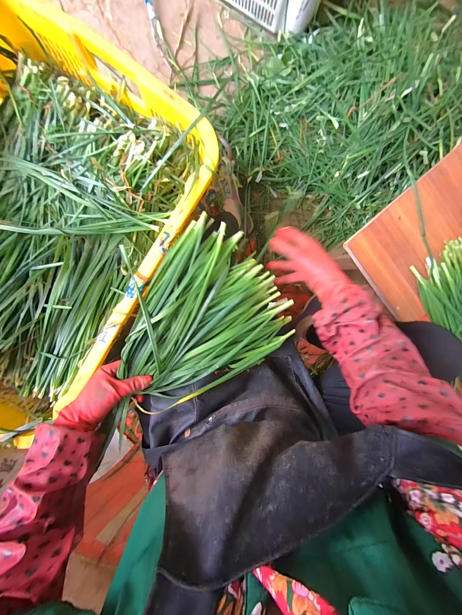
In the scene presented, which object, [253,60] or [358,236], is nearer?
[358,236]

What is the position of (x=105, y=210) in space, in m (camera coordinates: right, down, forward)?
(-0.248, -0.192, 0.453)

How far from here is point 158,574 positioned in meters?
0.17

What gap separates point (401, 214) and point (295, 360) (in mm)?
409

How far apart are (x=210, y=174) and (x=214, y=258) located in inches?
6.24

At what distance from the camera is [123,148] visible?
426 mm

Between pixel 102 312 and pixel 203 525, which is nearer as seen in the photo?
pixel 203 525

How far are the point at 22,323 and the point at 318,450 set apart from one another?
56.2 cm

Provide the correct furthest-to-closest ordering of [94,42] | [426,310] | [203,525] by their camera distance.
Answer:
[426,310] → [94,42] → [203,525]

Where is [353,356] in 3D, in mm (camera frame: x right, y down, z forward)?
(180, 73, 336)

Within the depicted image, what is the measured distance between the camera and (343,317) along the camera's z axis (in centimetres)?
35.0

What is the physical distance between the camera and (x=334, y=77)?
62.4 cm

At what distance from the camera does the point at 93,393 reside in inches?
13.62

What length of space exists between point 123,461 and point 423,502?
88.0 cm

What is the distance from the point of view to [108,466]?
30.13 inches

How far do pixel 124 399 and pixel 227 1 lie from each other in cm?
114.1

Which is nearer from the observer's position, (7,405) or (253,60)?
(7,405)

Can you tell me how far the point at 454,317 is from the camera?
0.53m

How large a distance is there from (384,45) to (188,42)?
0.55 m

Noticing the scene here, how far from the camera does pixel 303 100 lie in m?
0.65

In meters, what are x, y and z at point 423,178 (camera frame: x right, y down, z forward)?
(0.439, -0.294, 0.520)

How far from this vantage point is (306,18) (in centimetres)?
64.8

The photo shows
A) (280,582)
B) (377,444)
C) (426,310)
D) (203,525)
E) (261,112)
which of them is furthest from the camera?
(261,112)
